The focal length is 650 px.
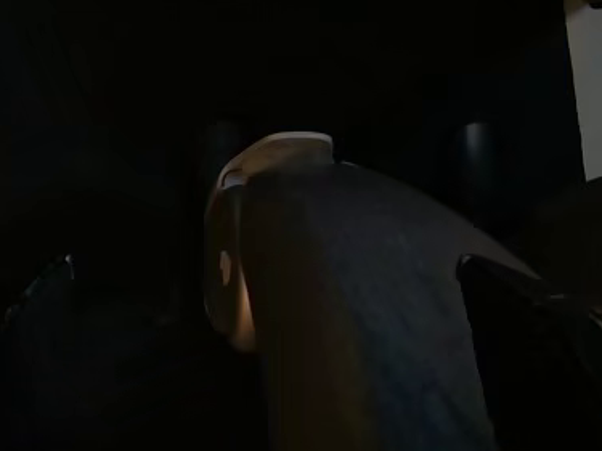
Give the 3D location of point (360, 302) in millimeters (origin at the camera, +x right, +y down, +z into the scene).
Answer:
(12, 16, 139)

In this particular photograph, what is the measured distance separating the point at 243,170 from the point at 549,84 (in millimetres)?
427

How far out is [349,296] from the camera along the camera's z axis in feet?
0.467

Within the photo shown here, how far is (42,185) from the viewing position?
0.562 metres

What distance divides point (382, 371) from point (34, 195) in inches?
20.21

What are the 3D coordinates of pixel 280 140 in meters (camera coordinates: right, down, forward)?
(-0.011, -0.043, 0.334)

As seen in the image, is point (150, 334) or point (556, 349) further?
point (150, 334)

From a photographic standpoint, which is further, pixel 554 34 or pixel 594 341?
pixel 554 34

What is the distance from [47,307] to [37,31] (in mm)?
515

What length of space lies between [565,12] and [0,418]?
66.2 centimetres

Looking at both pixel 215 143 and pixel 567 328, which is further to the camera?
pixel 215 143

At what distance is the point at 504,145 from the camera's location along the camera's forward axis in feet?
2.135

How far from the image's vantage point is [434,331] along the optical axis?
12.7cm

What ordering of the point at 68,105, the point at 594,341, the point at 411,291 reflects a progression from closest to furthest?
the point at 594,341, the point at 411,291, the point at 68,105

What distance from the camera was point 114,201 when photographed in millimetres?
580

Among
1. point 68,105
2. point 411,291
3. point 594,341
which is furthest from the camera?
point 68,105

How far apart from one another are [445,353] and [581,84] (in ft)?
1.998

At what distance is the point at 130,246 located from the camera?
1.932 ft

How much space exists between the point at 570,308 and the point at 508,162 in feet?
1.951

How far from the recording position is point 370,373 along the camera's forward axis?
0.120m

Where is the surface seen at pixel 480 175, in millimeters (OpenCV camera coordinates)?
(168, -47, 638)

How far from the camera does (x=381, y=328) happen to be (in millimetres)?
131

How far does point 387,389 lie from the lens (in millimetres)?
116
